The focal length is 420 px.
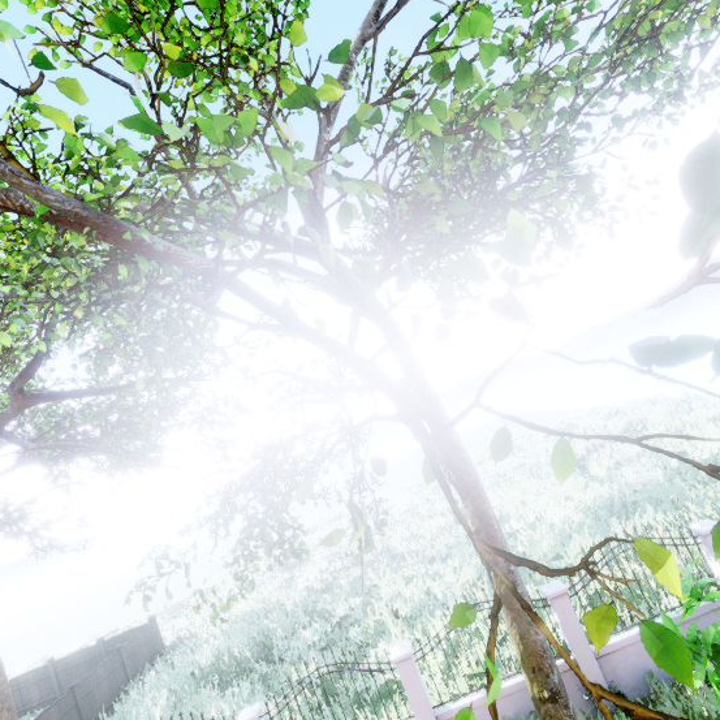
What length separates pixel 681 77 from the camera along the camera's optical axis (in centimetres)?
903

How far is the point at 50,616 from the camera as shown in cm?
5628

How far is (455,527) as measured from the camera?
839 inches

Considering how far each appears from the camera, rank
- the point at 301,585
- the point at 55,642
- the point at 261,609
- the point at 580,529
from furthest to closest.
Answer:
the point at 55,642
the point at 301,585
the point at 261,609
the point at 580,529

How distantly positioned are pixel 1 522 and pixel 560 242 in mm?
36981

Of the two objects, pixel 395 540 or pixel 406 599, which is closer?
pixel 406 599

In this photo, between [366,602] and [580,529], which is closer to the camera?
[580,529]

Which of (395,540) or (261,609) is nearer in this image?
(261,609)

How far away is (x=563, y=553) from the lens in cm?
1386

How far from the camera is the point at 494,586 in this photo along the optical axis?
283 inches

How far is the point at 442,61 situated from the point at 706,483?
18.6m

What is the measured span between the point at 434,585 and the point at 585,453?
14.8 meters

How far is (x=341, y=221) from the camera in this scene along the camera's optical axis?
77.4 inches

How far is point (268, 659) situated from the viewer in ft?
49.4

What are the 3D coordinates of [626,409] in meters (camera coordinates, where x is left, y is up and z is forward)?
(-21.23, -3.96, 31.98)

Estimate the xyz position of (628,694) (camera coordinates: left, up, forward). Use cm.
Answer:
(-519, -646, 768)

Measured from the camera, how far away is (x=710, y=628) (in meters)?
5.77

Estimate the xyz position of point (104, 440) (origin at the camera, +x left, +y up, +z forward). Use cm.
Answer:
(596, -191, 1005)

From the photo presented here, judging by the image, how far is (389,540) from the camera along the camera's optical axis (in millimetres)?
23845

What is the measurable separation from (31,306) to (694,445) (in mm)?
25984

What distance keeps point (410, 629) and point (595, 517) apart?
831 cm

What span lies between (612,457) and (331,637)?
56.1 ft

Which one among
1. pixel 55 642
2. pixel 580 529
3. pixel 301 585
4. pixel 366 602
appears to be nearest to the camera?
pixel 580 529
